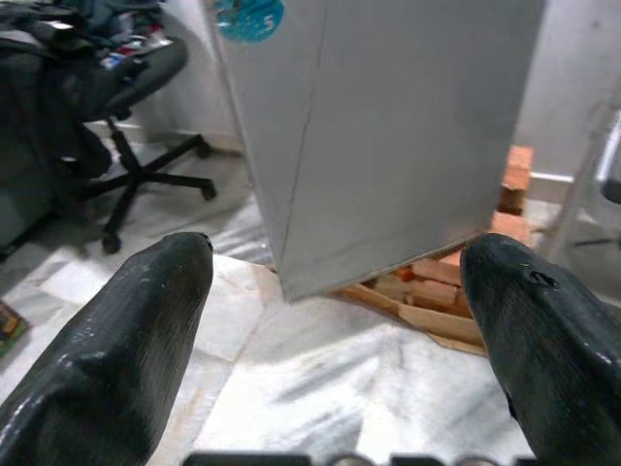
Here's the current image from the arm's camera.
How much distance separates the camera from point <103, 21>?
104.5 cm

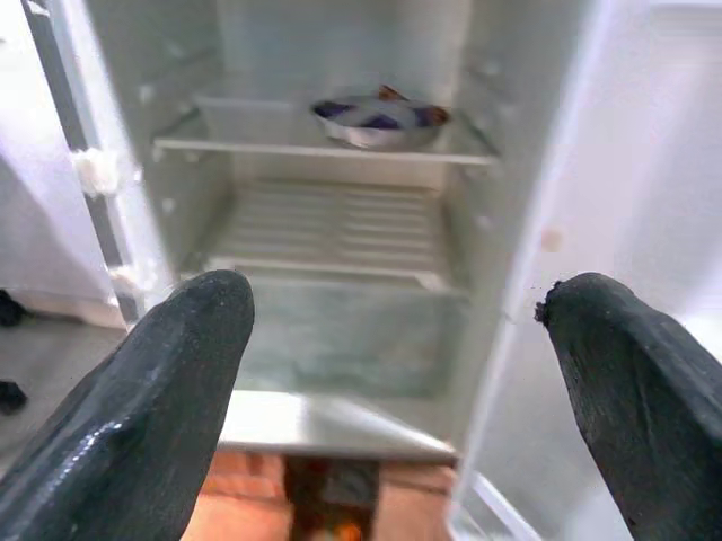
How much distance separates the camera from point <16, 188>?
92.6 cm

